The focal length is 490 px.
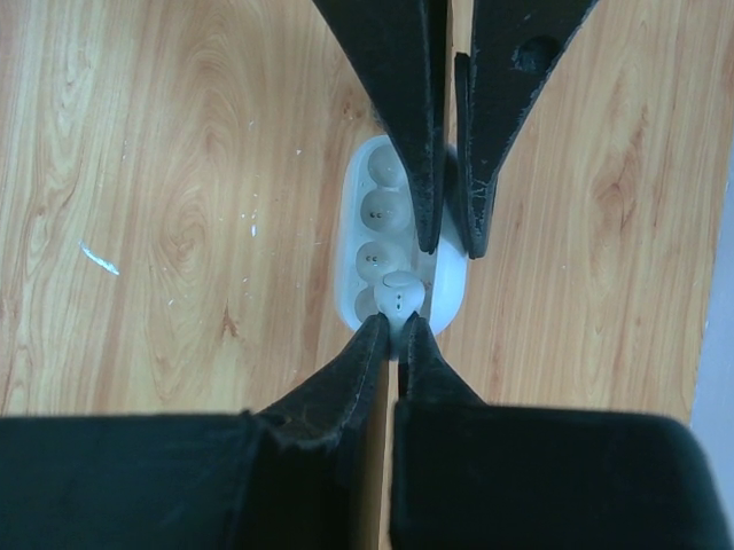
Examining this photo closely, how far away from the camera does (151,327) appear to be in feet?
1.22

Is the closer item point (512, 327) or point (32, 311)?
point (32, 311)

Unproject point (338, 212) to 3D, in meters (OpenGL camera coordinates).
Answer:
(-0.022, 0.050, -0.401)

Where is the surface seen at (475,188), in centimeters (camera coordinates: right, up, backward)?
(2.7, 2.1, -11.8)

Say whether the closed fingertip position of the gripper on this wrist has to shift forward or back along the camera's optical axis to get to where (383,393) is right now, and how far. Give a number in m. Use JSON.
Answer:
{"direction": "back", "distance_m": 0.061}

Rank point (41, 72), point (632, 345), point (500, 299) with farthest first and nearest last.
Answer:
1. point (632, 345)
2. point (500, 299)
3. point (41, 72)

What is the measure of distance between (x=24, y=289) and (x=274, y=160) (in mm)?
190

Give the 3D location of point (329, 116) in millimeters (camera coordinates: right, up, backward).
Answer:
(-29, 126, -394)

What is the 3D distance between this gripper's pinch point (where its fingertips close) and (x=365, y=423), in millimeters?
68

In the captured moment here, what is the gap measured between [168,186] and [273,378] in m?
0.17

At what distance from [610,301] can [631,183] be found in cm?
12.2

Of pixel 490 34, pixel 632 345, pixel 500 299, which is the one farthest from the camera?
pixel 632 345

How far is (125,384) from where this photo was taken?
1.209 ft

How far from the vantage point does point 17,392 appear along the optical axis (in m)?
0.35

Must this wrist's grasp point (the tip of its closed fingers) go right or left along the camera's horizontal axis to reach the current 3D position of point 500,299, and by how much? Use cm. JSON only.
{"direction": "right", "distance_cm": 11.7}

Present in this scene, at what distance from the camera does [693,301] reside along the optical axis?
512 millimetres

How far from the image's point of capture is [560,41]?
0.257 feet

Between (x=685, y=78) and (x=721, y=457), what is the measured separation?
402 mm

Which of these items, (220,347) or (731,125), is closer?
(220,347)

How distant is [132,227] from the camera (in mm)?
362

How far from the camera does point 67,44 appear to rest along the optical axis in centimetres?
34.4

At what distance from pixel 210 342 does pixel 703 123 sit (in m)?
0.54

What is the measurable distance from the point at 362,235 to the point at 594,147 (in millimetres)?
392

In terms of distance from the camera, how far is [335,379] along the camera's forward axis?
0.10 metres

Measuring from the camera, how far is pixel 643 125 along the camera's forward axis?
1.567 feet

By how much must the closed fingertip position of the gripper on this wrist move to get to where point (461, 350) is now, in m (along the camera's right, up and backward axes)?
(0.079, -0.051, -0.290)

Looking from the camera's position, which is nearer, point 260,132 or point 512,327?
point 260,132
